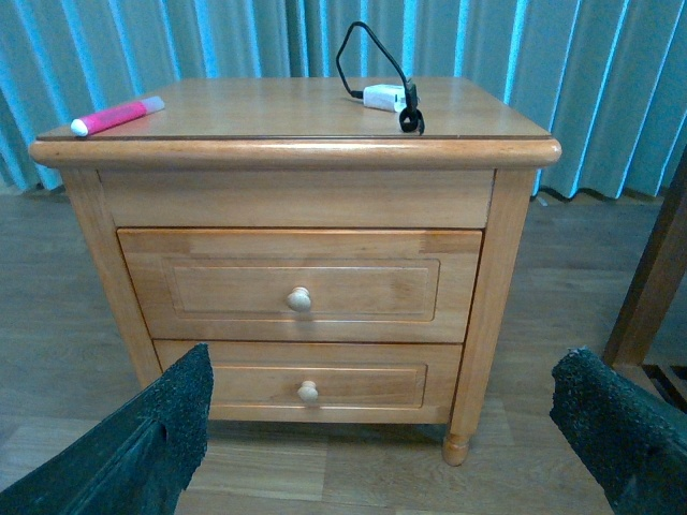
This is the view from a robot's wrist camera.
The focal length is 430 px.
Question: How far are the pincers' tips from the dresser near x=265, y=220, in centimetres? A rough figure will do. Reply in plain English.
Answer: The distance from the fingertips to the dresser near x=265, y=220 is 34 centimetres.

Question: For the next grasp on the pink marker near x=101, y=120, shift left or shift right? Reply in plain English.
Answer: To line up with the pink marker near x=101, y=120, the gripper must shift left.

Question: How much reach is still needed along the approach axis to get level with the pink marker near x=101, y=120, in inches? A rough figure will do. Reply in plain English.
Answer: The pink marker near x=101, y=120 lies ahead of the gripper tips, along the gripper axis, by 13 inches.

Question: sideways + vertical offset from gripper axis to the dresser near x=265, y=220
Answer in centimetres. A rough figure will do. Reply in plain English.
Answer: In the end effector's frame, pointing the fingers straight at the dresser near x=265, y=220 calls for a shift of 9 centimetres to the left and 11 centimetres down.

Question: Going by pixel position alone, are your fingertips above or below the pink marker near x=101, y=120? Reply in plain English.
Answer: In the image, the fingertips are below the pink marker near x=101, y=120.

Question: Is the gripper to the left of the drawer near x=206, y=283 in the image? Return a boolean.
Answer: False

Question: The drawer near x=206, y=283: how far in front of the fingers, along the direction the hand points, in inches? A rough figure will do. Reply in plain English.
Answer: Depth-wise, along the approach, the drawer near x=206, y=283 lies in front of the fingers by 12 inches.

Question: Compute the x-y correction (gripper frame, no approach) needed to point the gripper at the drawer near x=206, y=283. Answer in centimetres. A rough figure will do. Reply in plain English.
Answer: To center the drawer near x=206, y=283 on the tool axis, the gripper moves 16 centimetres to the left and 18 centimetres down.

